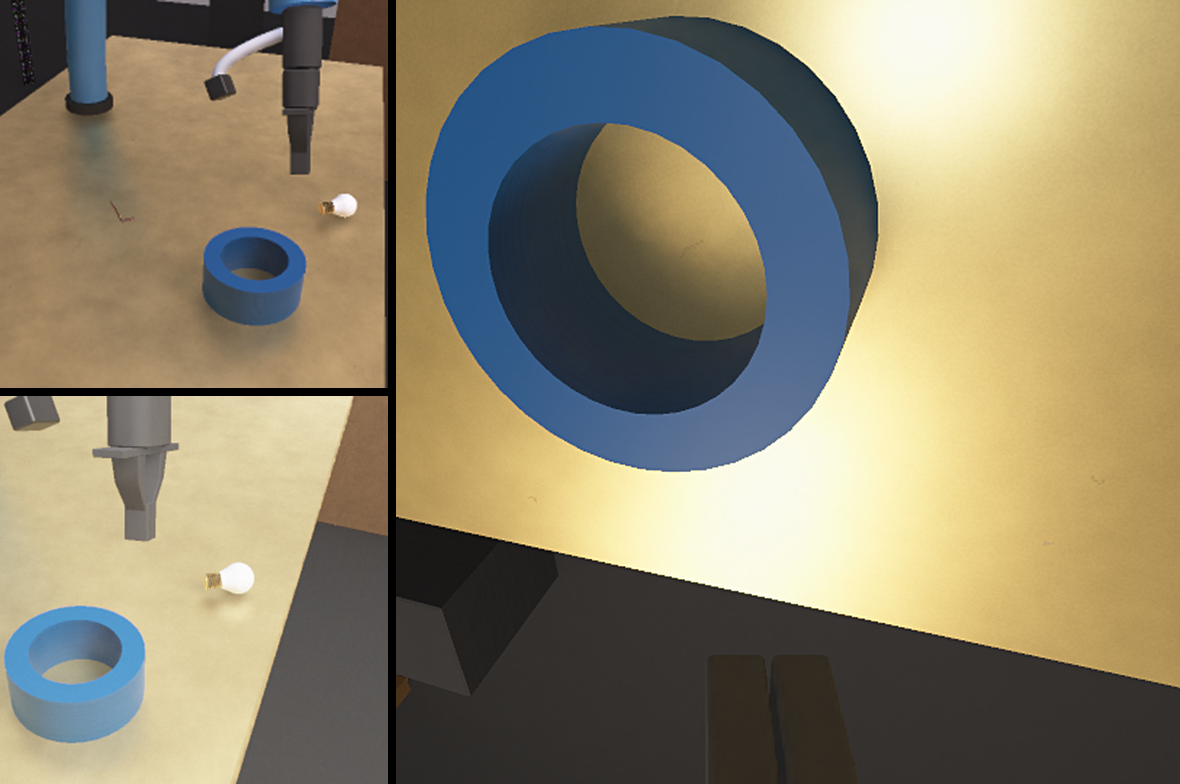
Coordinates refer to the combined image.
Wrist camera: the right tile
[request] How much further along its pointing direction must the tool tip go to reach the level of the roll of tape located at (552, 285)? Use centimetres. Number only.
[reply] 12.8
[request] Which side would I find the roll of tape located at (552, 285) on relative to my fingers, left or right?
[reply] left
